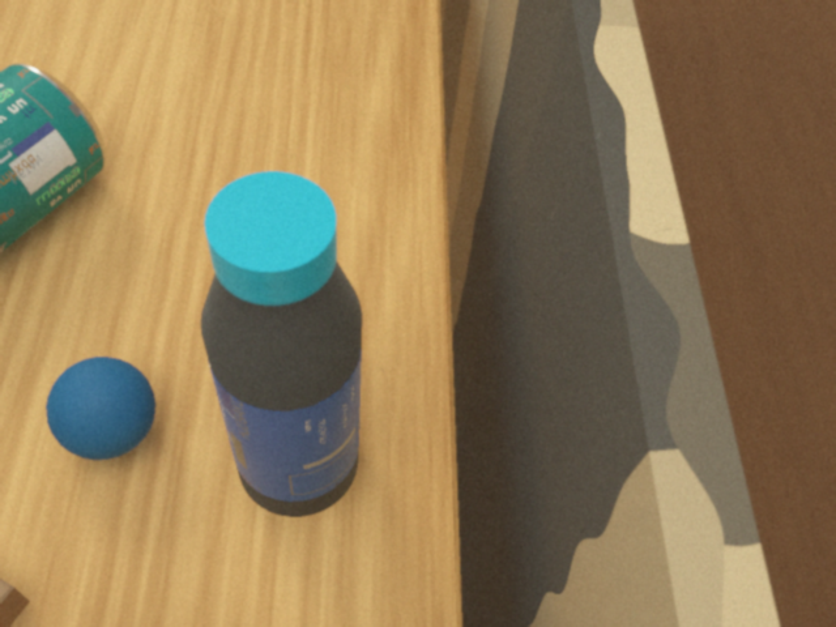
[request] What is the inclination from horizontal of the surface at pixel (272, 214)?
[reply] 0°
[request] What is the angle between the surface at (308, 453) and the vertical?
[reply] 0°
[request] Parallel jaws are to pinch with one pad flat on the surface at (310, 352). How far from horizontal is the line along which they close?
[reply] 18°
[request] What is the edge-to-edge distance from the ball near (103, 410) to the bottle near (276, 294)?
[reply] 2.8 cm
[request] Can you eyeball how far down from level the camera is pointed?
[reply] 56°
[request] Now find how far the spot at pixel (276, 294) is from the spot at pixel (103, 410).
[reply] 11.3 cm
